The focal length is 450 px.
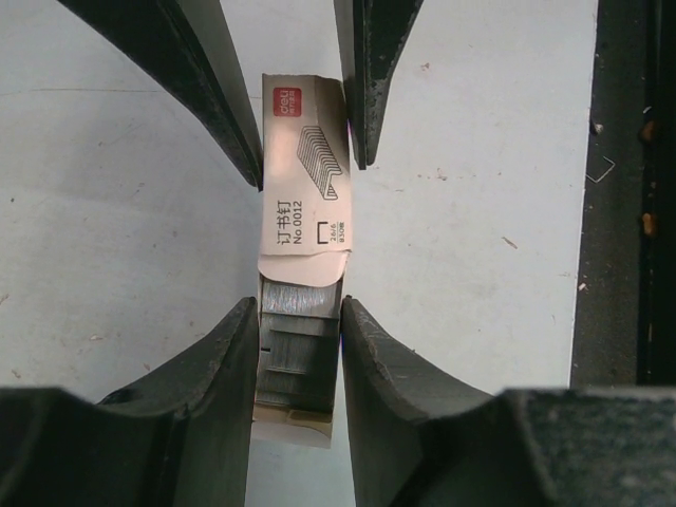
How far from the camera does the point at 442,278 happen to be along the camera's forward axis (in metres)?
0.182

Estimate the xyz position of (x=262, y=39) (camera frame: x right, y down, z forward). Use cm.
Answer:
(-4.0, -11.2, 23.4)

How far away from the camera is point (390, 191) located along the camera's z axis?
197 millimetres

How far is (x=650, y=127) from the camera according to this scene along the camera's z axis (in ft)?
0.685

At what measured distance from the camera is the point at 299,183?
133 mm

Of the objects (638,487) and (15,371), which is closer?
(638,487)

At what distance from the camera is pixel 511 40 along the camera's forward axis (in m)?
0.216

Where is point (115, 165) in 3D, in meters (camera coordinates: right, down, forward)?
(-0.112, -0.044, 0.219)

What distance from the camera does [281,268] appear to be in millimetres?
137

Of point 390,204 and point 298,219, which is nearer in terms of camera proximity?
point 298,219

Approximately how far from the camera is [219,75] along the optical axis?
0.331 feet

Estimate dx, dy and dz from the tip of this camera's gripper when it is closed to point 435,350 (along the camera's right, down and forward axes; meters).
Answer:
(0.049, 0.018, 0.025)

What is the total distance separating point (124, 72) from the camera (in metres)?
0.239

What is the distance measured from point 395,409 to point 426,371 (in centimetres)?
2.8

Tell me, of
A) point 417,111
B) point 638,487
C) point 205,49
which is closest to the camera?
point 638,487

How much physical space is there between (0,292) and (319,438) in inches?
6.80

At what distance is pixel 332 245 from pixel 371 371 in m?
0.054

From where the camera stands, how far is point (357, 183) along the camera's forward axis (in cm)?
20.0

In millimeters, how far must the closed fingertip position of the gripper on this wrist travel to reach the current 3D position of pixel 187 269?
72

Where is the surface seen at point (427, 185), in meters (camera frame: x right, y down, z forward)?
(0.037, -0.029, 0.197)

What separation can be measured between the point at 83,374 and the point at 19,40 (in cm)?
21.2

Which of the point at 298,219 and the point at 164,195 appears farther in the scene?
the point at 164,195

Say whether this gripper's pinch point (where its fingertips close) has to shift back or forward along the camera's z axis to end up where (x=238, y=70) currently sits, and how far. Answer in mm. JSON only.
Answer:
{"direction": "back", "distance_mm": 27}

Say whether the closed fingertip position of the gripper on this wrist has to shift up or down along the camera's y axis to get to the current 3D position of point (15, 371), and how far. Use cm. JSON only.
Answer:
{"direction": "down", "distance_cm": 3.4}

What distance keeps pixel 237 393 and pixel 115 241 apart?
14.6 cm

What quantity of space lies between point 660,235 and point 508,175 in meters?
0.063

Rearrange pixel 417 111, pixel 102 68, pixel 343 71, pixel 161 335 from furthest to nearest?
1. pixel 102 68
2. pixel 417 111
3. pixel 161 335
4. pixel 343 71
